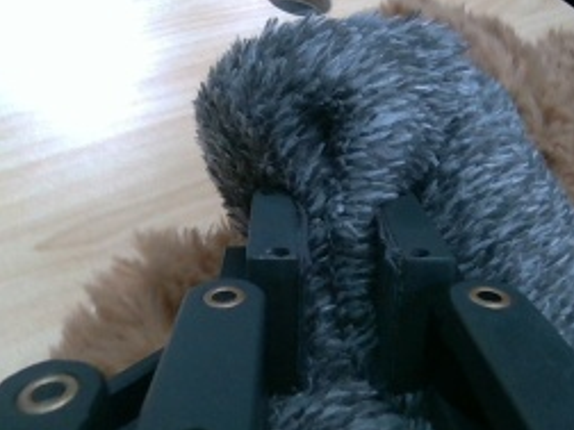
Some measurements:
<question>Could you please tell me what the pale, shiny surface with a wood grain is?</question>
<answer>A wooden or wood-effect surface</answer>
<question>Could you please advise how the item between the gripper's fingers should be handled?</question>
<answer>Gently, without pulling its fibres</answer>
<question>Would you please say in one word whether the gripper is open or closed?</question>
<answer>Open</answer>
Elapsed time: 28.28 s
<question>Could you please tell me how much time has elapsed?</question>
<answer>The elapsed time is 28.28 s.</answer>
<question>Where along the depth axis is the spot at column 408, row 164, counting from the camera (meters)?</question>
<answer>It's roughly 0.10 m from the lens.</answer>
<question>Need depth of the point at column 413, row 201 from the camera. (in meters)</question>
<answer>It's about 0.10 m away.</answer>
